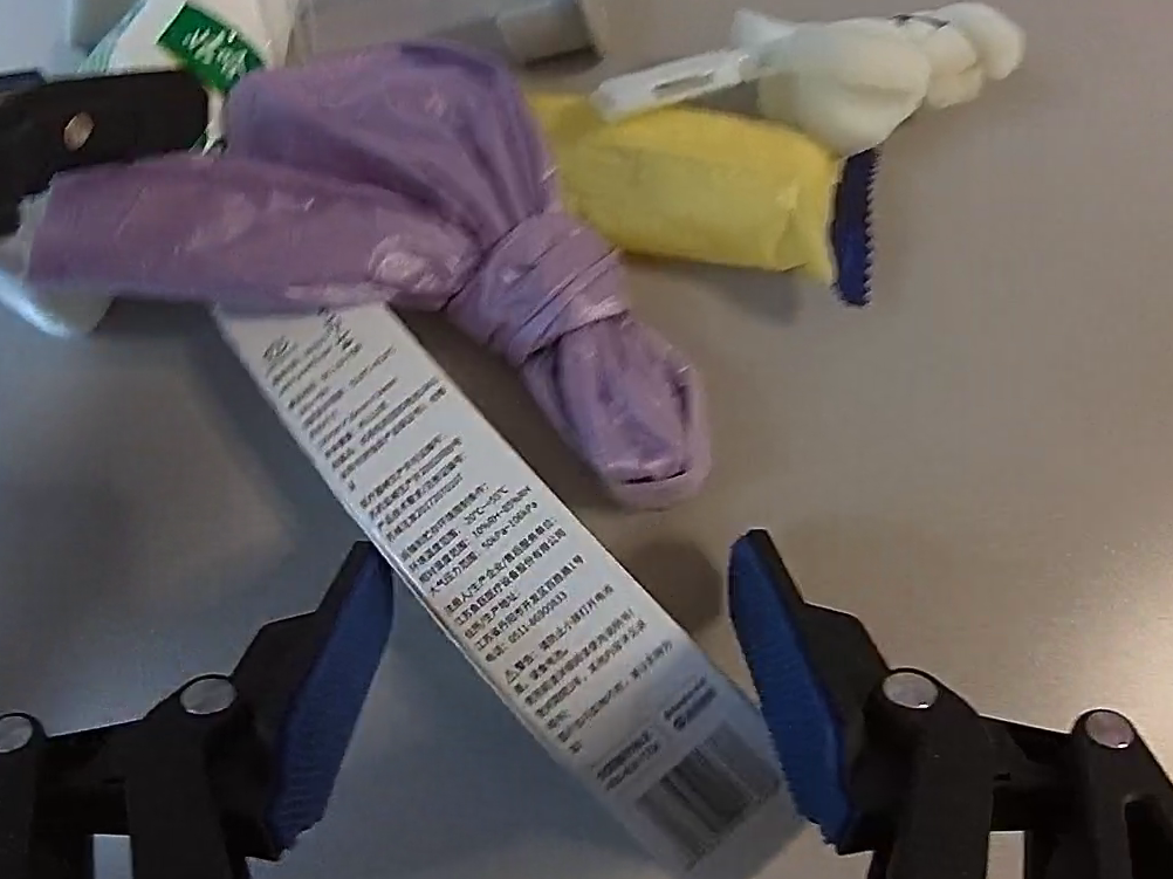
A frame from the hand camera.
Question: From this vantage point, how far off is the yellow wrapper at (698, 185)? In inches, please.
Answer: 5.4 in

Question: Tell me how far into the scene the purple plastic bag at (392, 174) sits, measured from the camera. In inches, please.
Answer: 5.2 in

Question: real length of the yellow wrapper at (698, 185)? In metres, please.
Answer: 0.057 m

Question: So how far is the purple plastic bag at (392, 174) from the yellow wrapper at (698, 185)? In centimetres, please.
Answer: 6.0 cm

